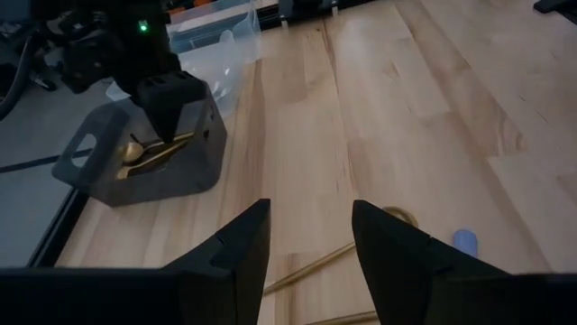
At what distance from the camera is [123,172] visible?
42.2 centimetres

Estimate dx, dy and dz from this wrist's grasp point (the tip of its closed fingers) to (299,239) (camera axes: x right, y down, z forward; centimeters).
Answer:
(0.0, 5.9, 19.5)

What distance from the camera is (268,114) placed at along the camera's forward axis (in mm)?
449

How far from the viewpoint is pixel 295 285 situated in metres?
0.276

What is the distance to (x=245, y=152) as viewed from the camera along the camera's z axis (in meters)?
0.409

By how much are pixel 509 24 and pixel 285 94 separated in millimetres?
356

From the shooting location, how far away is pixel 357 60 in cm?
47.9

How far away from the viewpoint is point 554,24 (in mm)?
411

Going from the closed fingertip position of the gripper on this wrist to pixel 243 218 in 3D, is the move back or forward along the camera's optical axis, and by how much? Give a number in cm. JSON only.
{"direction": "back", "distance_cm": 2.3}

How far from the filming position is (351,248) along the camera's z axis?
286 millimetres

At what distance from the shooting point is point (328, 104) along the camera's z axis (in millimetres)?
428

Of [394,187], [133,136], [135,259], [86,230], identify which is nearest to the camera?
[394,187]

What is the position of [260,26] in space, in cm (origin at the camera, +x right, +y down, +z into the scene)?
(-6.5, -30.0, 63.1)

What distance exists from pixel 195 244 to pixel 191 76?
18.5 cm

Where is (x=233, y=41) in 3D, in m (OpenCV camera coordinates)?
(-0.096, -0.209, 0.494)

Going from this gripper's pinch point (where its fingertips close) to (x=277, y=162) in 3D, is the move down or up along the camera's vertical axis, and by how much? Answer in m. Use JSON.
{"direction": "up", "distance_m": 0.023}

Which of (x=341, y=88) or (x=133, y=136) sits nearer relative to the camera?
(x=341, y=88)

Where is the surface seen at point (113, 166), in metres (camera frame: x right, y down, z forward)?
(-0.271, 0.002, 0.443)

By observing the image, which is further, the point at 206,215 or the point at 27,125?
the point at 27,125

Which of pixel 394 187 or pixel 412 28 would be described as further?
pixel 412 28

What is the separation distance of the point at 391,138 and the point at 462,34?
0.242m

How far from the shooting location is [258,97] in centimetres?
48.1

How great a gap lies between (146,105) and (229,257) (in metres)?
0.233

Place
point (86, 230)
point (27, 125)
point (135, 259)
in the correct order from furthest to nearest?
point (27, 125)
point (86, 230)
point (135, 259)

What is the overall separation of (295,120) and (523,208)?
0.923ft

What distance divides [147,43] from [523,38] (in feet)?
1.620

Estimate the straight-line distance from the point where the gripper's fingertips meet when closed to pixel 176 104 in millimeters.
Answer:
210
